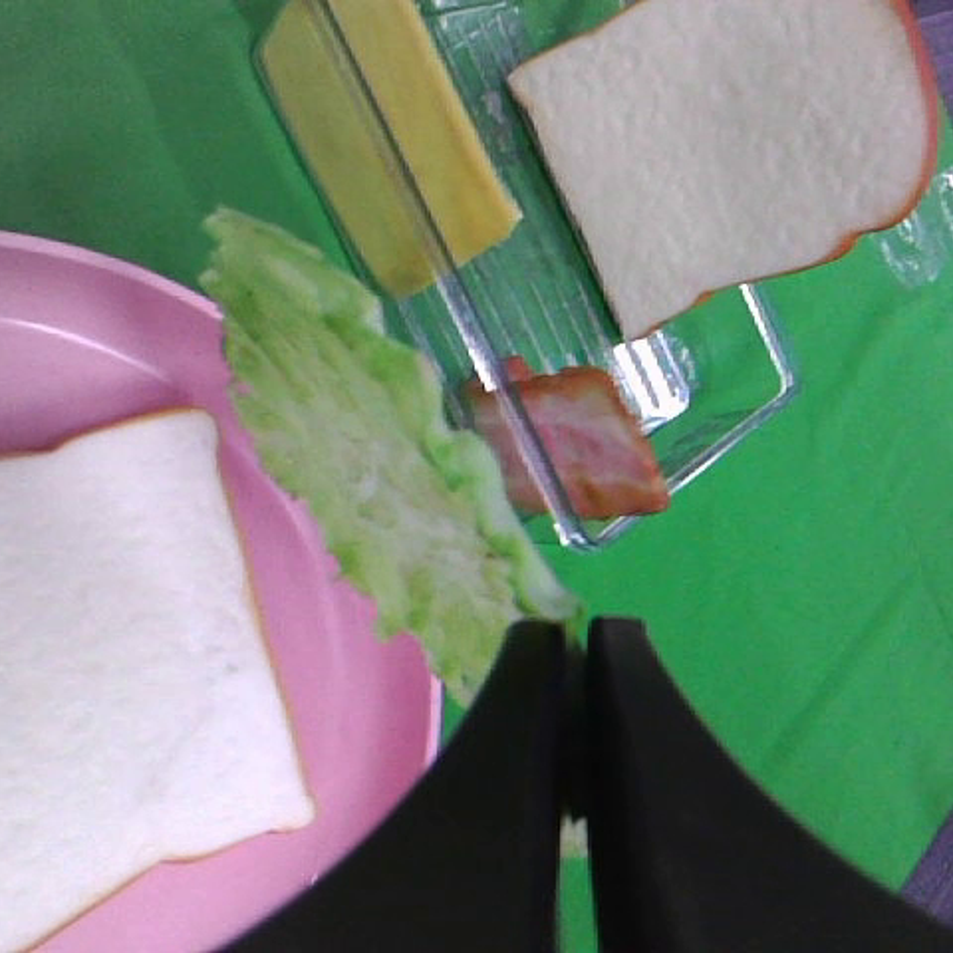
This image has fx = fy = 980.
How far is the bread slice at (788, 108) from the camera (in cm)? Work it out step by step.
Physical size ≈ 13.4 cm
Edge pixels: (564, 199), (925, 54)
Apparent size = √((925 − 564)² + (199 − 54)²) = 389 px
Depth = focal length × physical size ÷ apparent size = 980 × 13.4 ÷ 389 = 33.8 cm
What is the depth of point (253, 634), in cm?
24.2
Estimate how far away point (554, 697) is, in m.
0.10
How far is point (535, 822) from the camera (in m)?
0.08
